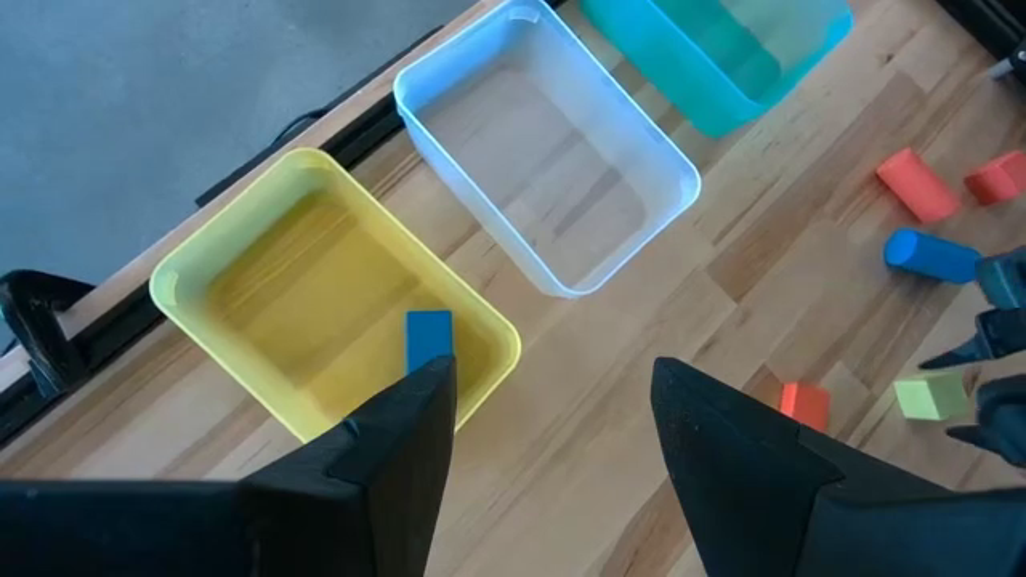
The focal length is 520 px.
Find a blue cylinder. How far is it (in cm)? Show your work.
Pixel: (920, 254)
Opposite edges: (926, 274), (937, 237)
Size in the image = √((937 − 926)² + (274 − 237)²) = 39 px
True size ≈ 3.0 cm
Distance from the camera = focal length × true size ÷ size in the image = 520 × 3.0 ÷ 39 = 40.0 cm
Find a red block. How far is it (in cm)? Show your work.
Pixel: (803, 399)
Opposite edges: (781, 401), (828, 411)
Size in the image = √((828 − 781)² + (411 − 401)²) = 48 px
True size ≈ 3.4 cm
Distance from the camera = focal length × true size ÷ size in the image = 520 × 3.4 ÷ 48 = 36.8 cm
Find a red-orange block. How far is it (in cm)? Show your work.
Pixel: (906, 175)
Opposite edges: (890, 159), (946, 215)
Size in the image = √((946 − 890)² + (215 − 159)²) = 79 px
True size ≈ 6.3 cm
Distance from the camera = focal length × true size ÷ size in the image = 520 × 6.3 ÷ 79 = 41.5 cm
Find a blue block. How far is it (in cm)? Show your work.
Pixel: (428, 322)
Opposite edges: (406, 342), (452, 342)
Size in the image = 452 − 406 = 46 px
True size ≈ 2.9 cm
Distance from the camera = focal length × true size ÷ size in the image = 520 × 2.9 ÷ 46 = 32.8 cm
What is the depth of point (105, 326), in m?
0.319
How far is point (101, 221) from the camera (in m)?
1.113
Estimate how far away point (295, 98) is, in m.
1.222
